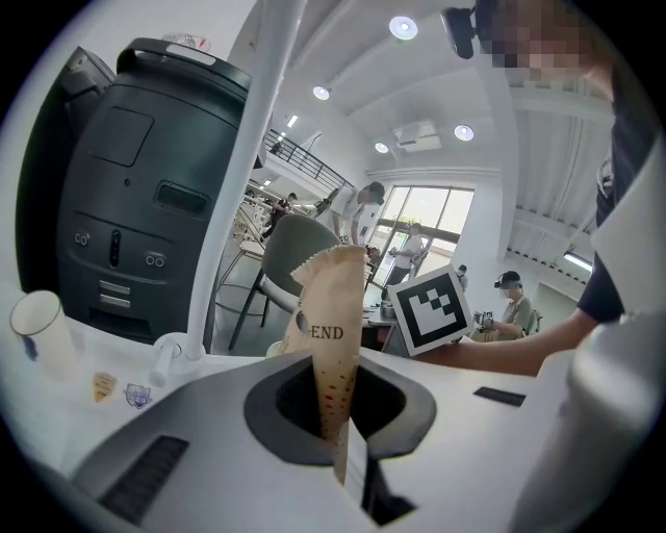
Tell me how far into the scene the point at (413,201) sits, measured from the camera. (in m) 5.24
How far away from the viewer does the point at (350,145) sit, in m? 5.11
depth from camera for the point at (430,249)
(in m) 4.54
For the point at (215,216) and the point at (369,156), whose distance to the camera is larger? point at (369,156)
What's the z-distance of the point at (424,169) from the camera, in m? 4.32
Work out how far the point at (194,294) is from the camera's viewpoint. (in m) 0.10
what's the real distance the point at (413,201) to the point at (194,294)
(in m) 6.54
